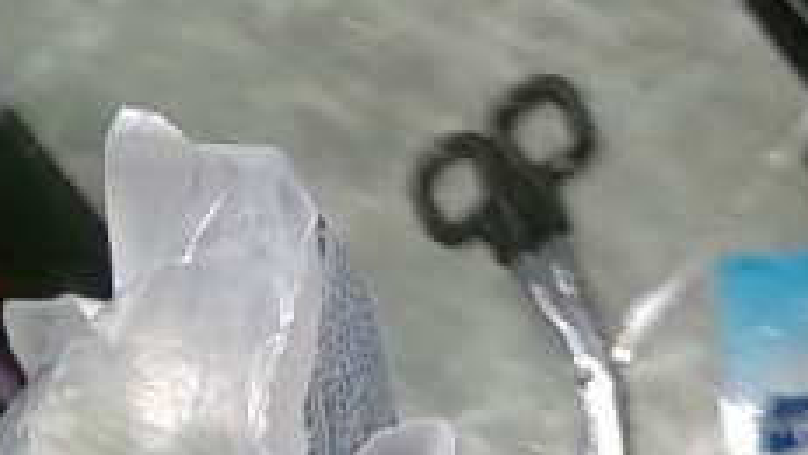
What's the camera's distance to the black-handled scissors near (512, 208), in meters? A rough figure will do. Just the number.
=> 0.41
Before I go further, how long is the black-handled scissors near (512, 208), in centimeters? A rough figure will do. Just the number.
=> 6
